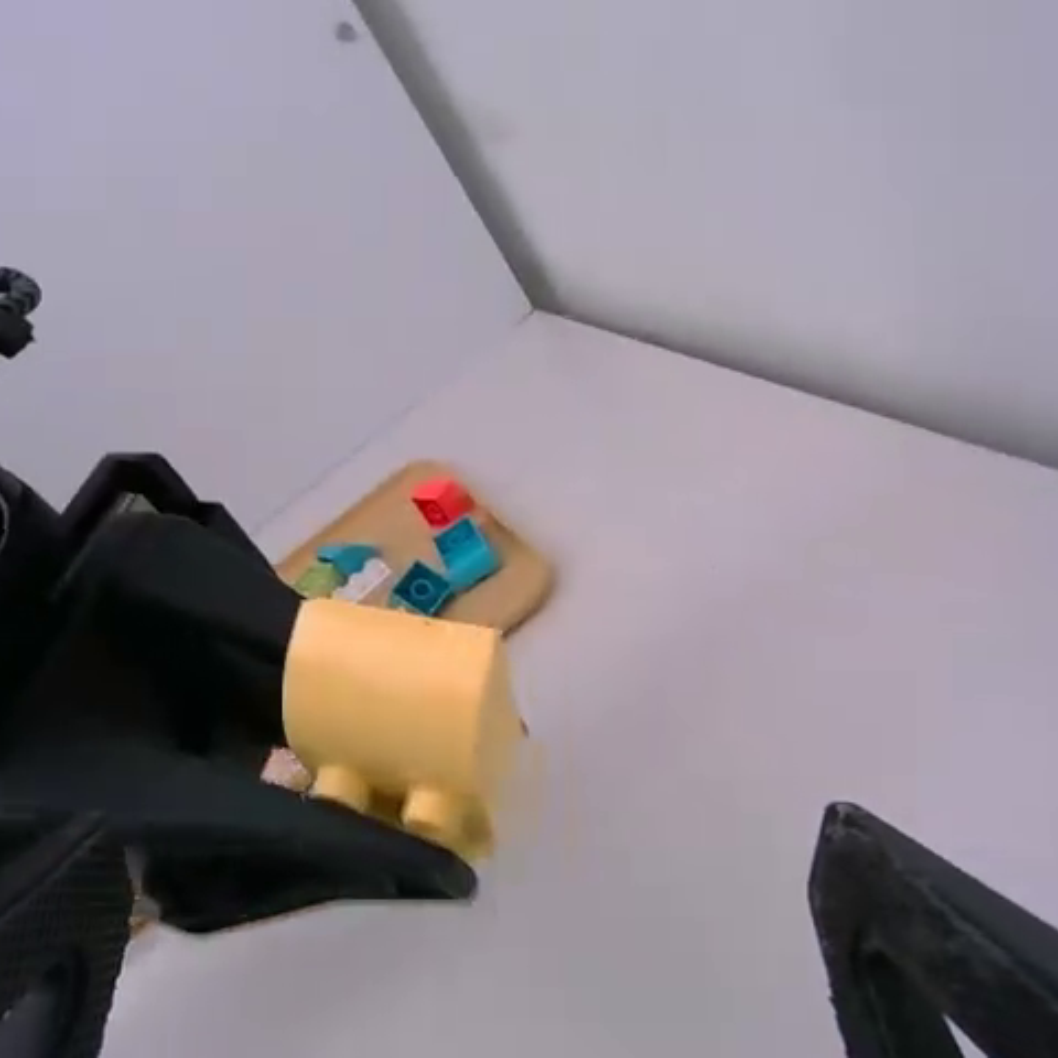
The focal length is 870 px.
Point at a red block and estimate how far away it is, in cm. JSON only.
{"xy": [441, 497], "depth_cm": 63.0}
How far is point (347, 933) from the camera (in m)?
0.422
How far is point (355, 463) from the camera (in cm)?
85.1
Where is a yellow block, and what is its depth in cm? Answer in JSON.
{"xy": [402, 721], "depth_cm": 13.6}
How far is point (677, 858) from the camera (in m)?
0.357
